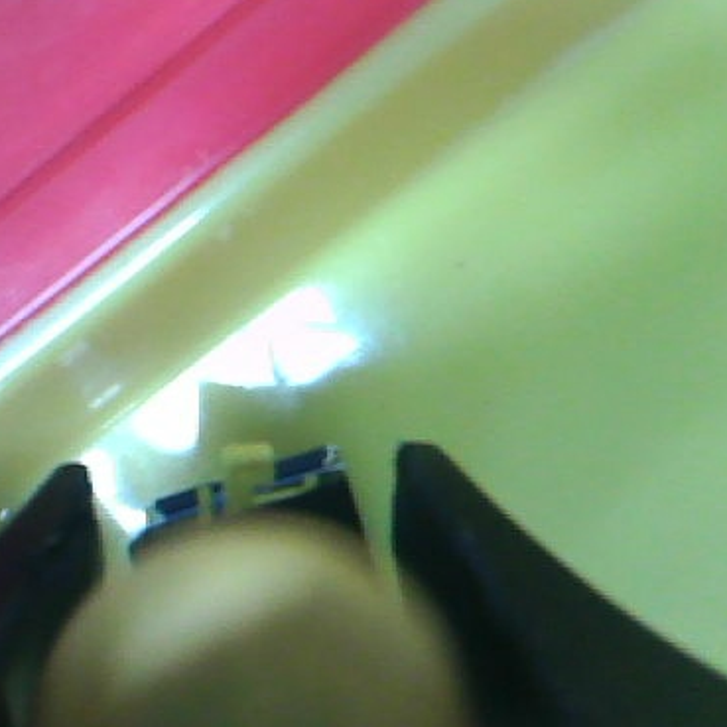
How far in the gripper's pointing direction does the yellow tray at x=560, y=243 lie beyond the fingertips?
4.3 centimetres

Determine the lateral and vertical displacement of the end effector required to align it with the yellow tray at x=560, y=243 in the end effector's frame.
right 4.6 centimetres, up 2.2 centimetres

